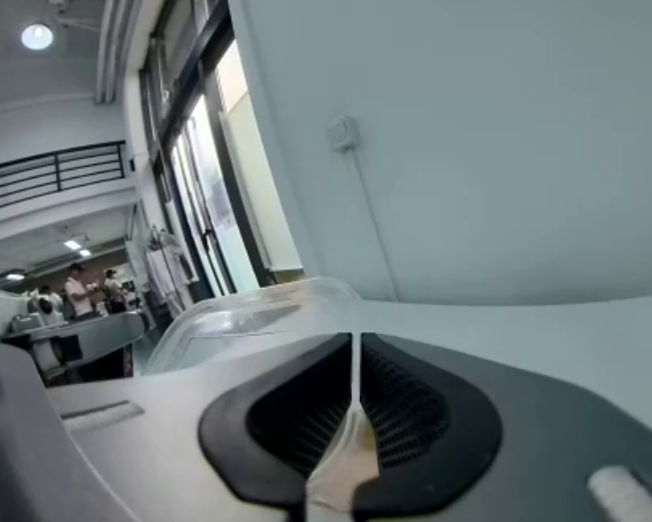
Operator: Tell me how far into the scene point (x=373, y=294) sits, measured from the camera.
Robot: ~80.0 centimeters.
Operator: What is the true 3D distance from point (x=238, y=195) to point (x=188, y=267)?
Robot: ~201.6 centimeters.
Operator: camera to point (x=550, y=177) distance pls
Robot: ~34.8 centimeters.
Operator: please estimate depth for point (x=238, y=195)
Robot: ~185.0 centimeters.
